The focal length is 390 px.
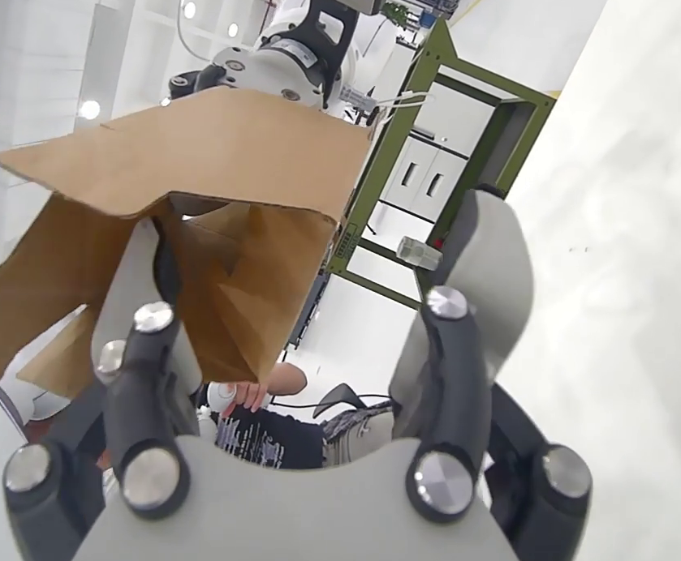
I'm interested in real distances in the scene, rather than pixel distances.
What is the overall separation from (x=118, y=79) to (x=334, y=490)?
215.04 inches

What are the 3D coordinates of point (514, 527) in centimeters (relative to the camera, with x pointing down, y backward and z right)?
(4.3, -7.5, 2.9)

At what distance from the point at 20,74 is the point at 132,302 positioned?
15.855 ft

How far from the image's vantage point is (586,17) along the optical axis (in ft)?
6.166

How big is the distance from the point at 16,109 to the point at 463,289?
16.086 ft

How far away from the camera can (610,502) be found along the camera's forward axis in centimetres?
28.8

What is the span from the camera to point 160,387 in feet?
0.245

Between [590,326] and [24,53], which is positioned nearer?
[590,326]

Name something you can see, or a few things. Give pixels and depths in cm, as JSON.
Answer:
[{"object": "green-framed cabinet", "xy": [424, 170], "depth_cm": 186.0}]

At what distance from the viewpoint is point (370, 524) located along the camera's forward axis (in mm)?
62

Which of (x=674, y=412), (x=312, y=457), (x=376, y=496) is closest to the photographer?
(x=376, y=496)

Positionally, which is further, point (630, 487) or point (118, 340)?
point (630, 487)

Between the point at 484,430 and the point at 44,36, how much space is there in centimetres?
499.6

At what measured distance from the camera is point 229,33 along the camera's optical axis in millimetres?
5759

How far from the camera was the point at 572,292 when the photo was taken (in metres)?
0.391

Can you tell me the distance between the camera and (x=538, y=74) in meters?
2.263

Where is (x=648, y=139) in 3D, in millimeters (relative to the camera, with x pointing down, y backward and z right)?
(-122, -338, 273)

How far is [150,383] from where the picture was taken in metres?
0.073
